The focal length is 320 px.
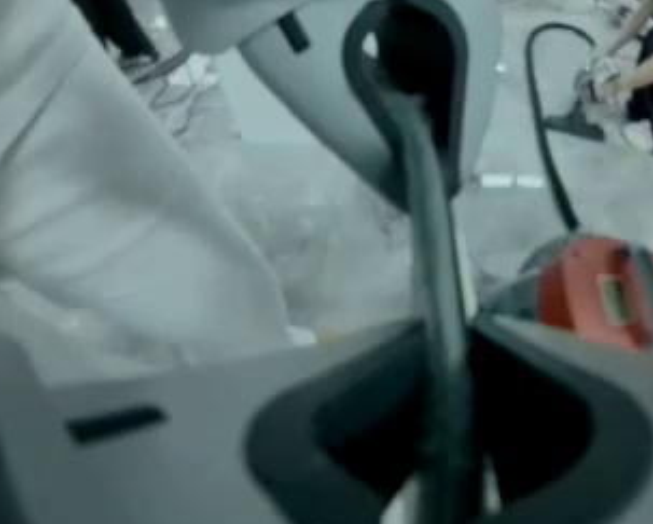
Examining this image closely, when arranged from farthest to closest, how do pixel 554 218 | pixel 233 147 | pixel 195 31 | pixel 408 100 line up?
1. pixel 233 147
2. pixel 554 218
3. pixel 408 100
4. pixel 195 31

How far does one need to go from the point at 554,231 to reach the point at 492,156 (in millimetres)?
341

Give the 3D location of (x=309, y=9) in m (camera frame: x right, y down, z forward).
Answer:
(-0.011, -0.074, 0.083)

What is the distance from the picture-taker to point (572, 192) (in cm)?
82.5

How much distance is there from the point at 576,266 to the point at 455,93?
35.0cm

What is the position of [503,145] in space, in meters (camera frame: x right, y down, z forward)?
(0.596, -0.387, 0.954)

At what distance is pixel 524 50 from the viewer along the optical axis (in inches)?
47.31

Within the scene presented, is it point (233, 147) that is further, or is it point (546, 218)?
point (233, 147)

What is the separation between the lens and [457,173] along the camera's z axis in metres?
0.131

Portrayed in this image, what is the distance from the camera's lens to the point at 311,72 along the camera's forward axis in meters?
0.095

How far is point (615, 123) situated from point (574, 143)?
1.027 ft

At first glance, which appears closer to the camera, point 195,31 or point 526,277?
point 195,31

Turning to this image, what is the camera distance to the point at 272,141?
1.099 meters

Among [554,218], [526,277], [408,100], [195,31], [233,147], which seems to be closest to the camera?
[195,31]

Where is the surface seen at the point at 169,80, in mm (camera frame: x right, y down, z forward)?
(-769, -745, 1376)

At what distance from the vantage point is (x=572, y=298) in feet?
1.041

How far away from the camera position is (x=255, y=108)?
3.237ft

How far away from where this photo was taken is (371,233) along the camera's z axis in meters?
0.896

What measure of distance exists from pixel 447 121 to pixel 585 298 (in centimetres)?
33.7

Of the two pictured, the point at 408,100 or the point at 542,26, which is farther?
the point at 542,26

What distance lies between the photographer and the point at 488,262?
0.805 m

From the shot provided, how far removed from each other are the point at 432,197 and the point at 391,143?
0.028 metres

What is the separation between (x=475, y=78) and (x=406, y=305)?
73.1 centimetres
